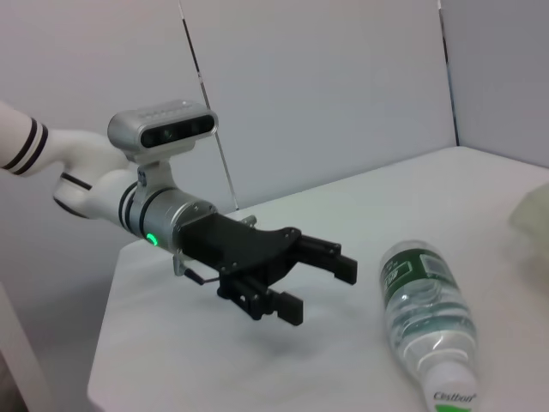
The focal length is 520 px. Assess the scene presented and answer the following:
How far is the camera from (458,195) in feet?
2.252

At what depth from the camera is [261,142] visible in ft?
2.758

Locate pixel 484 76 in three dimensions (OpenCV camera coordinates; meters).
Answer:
(0.301, -0.193, 0.773)

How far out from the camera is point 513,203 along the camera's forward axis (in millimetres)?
619

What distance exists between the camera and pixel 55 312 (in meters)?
0.849

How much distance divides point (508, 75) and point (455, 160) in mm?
154

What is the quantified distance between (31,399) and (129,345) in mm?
1152

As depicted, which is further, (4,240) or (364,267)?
(4,240)

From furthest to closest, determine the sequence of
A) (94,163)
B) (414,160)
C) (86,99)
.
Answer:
(414,160), (86,99), (94,163)

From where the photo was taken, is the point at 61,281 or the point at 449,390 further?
the point at 61,281

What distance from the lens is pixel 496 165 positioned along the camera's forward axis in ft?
2.495

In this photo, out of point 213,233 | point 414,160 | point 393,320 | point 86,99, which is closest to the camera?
point 393,320

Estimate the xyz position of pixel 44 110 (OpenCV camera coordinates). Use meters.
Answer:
(-0.344, -0.142, 0.764)

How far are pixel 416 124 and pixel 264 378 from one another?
23.32 inches

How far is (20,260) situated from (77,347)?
17.4cm

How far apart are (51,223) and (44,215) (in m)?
0.017

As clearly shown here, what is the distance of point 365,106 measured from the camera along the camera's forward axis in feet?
2.804

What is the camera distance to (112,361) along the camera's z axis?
19.53 inches

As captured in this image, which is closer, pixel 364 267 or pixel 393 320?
pixel 393 320

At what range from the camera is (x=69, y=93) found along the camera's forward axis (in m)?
0.765

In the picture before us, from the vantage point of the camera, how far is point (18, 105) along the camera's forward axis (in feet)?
2.474

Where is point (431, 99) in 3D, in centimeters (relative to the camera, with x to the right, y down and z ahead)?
(25.3, -17.9, 87.2)

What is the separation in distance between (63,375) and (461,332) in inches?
29.66
